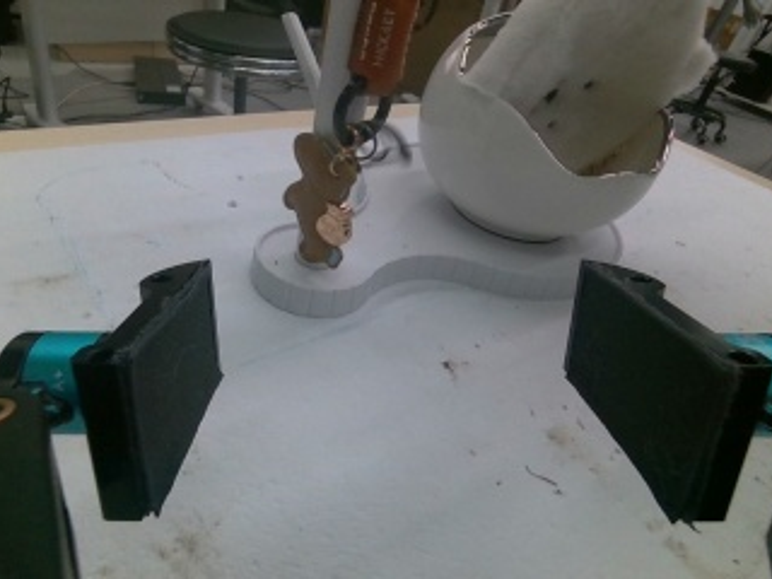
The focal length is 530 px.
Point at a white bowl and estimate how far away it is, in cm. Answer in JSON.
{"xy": [524, 155], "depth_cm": 24.9}
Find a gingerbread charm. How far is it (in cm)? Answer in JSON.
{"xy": [324, 191], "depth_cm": 22.1}
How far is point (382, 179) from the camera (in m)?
0.34
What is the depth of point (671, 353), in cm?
7.7
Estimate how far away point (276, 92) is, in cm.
231.2
